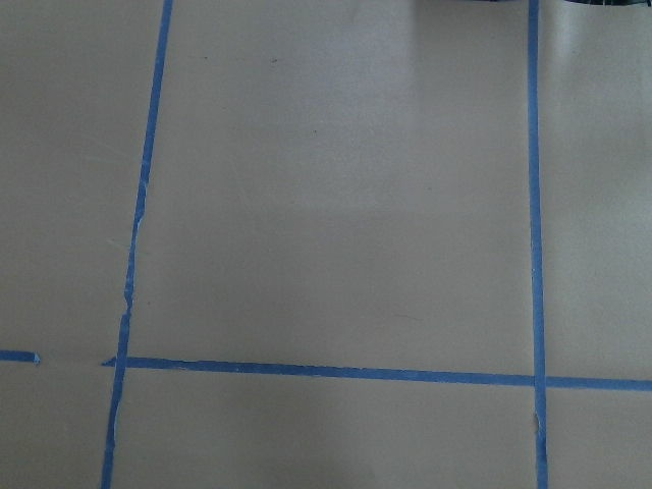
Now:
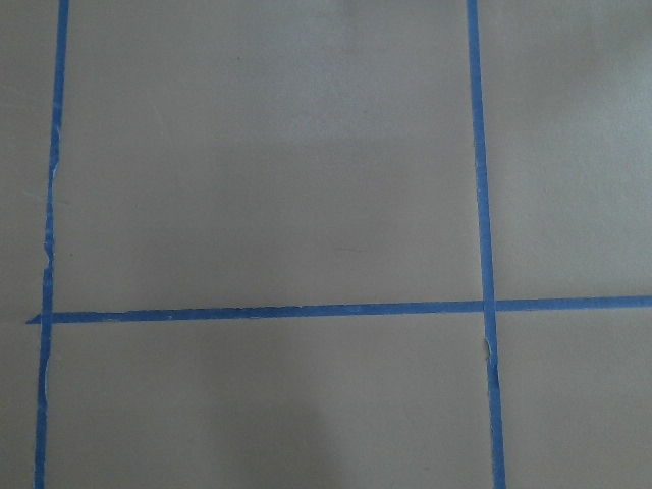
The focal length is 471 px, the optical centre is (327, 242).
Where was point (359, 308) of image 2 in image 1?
[415, 374]
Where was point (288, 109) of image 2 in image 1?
[358, 181]
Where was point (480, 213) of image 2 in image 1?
[534, 291]
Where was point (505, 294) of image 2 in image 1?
[556, 371]
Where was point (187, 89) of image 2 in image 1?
[266, 156]
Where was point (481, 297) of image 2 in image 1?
[532, 373]
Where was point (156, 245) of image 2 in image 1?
[228, 299]
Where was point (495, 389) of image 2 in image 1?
[543, 463]
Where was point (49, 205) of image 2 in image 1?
[131, 255]
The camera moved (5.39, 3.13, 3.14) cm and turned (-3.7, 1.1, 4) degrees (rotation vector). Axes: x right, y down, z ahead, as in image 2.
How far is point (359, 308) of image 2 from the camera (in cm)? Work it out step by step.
Match in image 1: (415, 374)
Lens distortion: small
Without the rotation = (415, 374) rotated by (3.7, -1.1, -4) degrees = (412, 335)
Shift in x = 412 - 359 = 53 px
Pixels from centre = 412 - 327 = 85 px
Depth = (focal length · move right - pixels from centre · move ahead) / shift = (471 · 5.39 - 85 · 3.14) / 53 = (2538.69 - 266.9) / 53 = 2271.79 / 53 = 42.9 cm
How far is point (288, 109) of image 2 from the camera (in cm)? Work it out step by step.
Match in image 1: (358, 181)
Lens distortion: small
Without the rotation = (358, 181) rotated by (3.7, -1.1, -4) degrees = (344, 148)
Shift in x = 344 - 288 = 56 px
Pixels from centre = 344 - 327 = 17 px
Depth = (focal length · move right - pixels from centre · move ahead) / shift = (471 · 5.39 - 17 · 3.14) / 56 = (2538.69 - 53.38) / 56 = 2485.31 / 56 = 44.4 cm
